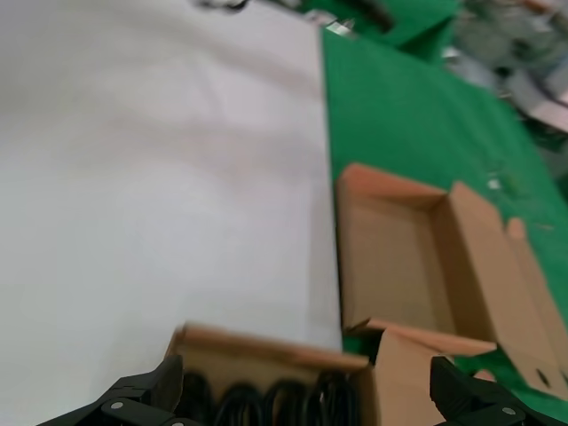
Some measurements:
* **camera range gap the empty box at (399, 257) over point (248, 329):** 14.2 centimeters
* **point (45, 301) distance to camera:** 30.9 centimeters
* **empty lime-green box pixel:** not in frame
